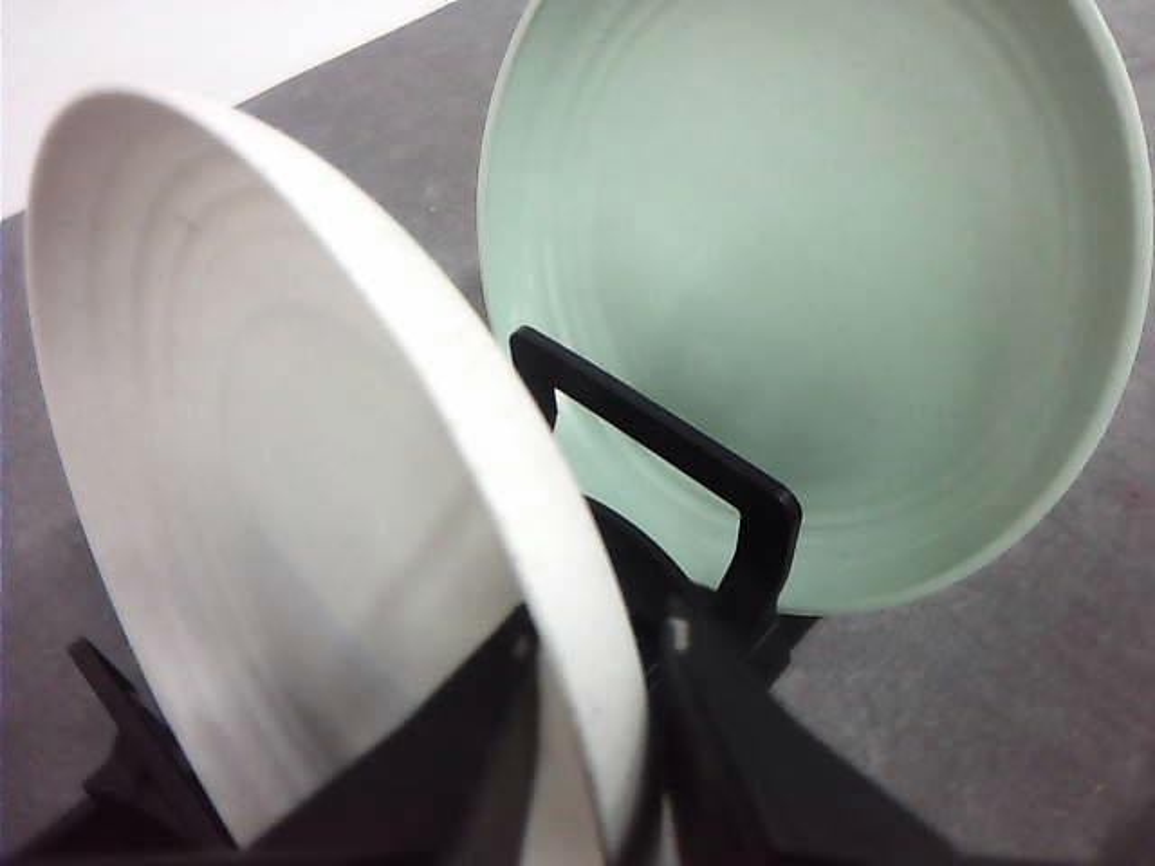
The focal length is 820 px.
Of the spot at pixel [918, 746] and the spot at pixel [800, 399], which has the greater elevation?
spot at pixel [800, 399]
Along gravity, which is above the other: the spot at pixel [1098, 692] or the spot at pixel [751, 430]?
spot at pixel [751, 430]
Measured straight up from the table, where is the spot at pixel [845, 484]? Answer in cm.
5.4
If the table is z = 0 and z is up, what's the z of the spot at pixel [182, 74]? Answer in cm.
2.6
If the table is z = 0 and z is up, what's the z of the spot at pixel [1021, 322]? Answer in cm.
11.2
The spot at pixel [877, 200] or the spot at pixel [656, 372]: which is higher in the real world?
spot at pixel [877, 200]
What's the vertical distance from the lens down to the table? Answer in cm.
25.0
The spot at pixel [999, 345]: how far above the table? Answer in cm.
10.5
